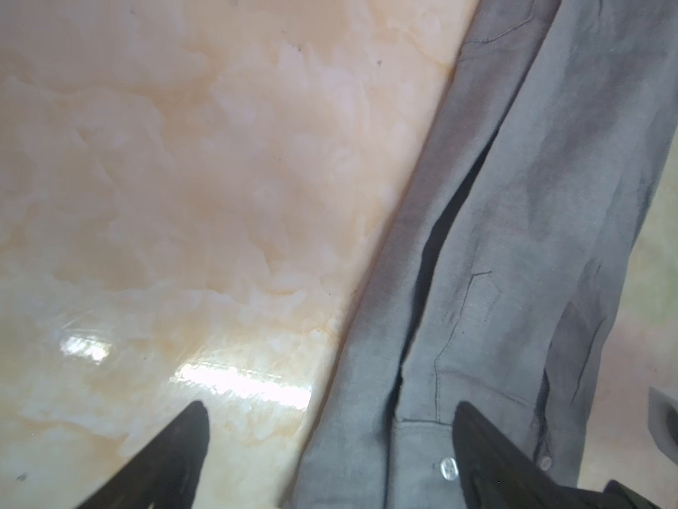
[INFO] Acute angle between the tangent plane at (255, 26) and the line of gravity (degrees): 90
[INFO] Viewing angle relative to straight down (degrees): 26
